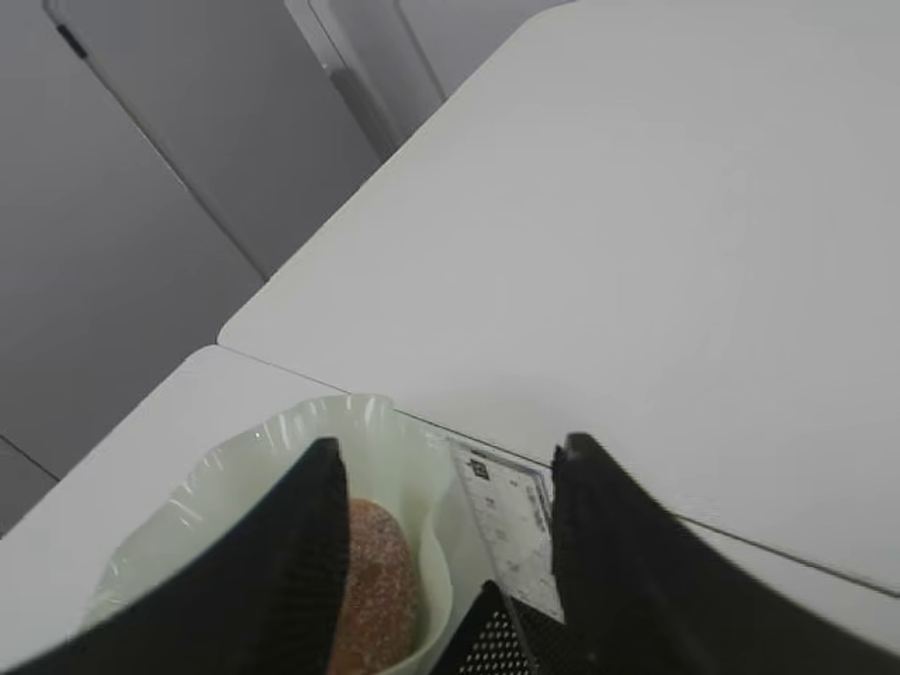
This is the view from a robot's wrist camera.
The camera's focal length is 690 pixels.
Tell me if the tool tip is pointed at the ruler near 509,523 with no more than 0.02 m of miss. Nope
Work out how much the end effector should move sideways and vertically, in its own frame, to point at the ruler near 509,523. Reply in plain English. The alignment correction needed for the ruler near 509,523 in the gripper's frame is 0.016 m to the right and 0.041 m down.
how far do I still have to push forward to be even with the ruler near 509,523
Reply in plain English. In the gripper's forward direction, the gap from the tips to the ruler near 509,523 measures 0.029 m.
